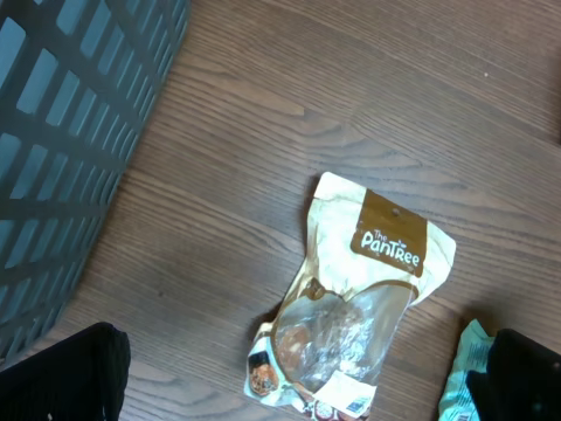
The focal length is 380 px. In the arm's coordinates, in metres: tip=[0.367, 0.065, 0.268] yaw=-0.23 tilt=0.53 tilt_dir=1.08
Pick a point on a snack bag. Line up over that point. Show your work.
Snack bag: pixel (380, 253)
Spot straight below the gripper: (260, 261)
Error right in the image ≈ 0.101 m
Error up in the image ≈ 0.011 m
Image right, in the arm's axes = (cos(yaw), sin(yaw)) = (cos(-0.23), sin(-0.23)) = (0.974, -0.228)
Image up, in the arm's axes = (-sin(yaw), cos(yaw)) = (0.228, 0.974)
Move = error right · image right + error up · image up = 0.101 · (0.974, -0.228) + 0.011 · (0.228, 0.974) = (0.101, -0.012) m
Target = tip + move = (0.367, 0.065) + (0.101, -0.012) = (0.468, 0.053) m
Distance to move = √(0.101² + (-0.012)²) = 0.102 m
Lined up before the move (within 0.02 m)? 0.102 ≥ 0.02, so no
